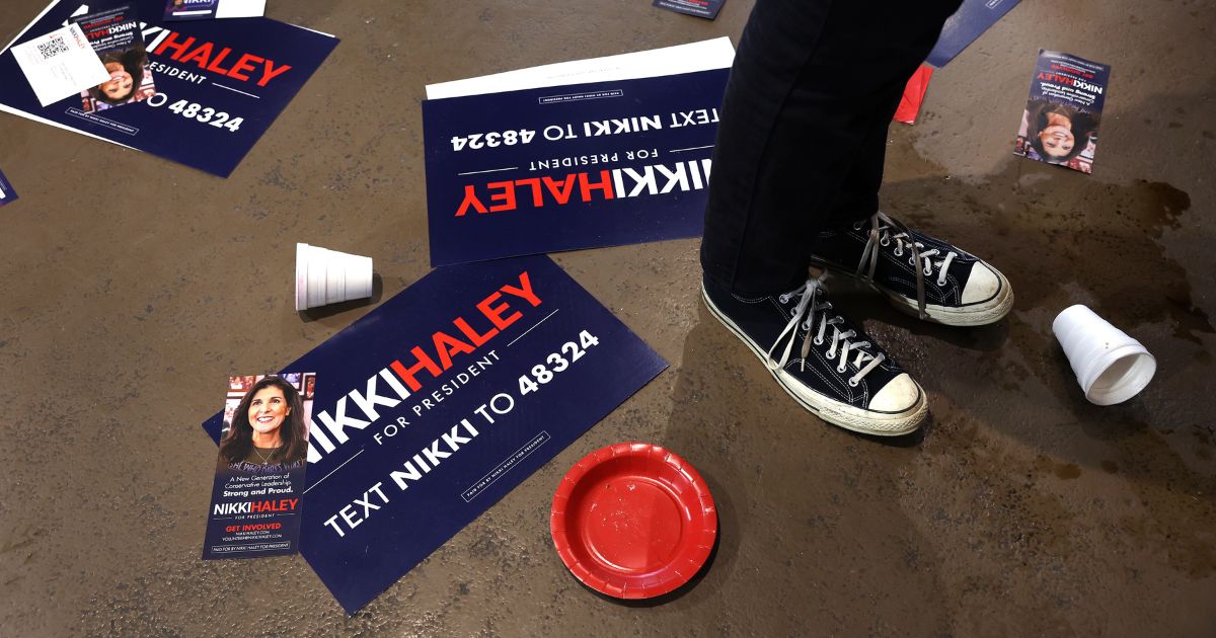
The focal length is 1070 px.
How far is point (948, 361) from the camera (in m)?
1.139
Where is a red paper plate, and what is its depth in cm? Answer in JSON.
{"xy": [633, 521], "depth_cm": 103.2}
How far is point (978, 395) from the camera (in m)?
1.115
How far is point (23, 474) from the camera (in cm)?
109.6
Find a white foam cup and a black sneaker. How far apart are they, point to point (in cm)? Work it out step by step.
White foam cup: at (1103, 356), depth ≈ 106.2 cm
Black sneaker: at (823, 357), depth ≈ 108.8 cm
Offset across the image ≈ 27.2 cm
Depth offset = 108.8 - 106.2 = 2.6 cm
Straight-line distance = sqrt(offset across the image^2 + depth offset^2) = sqrt(27.2^2 + 2.6^2) = 27.3 cm
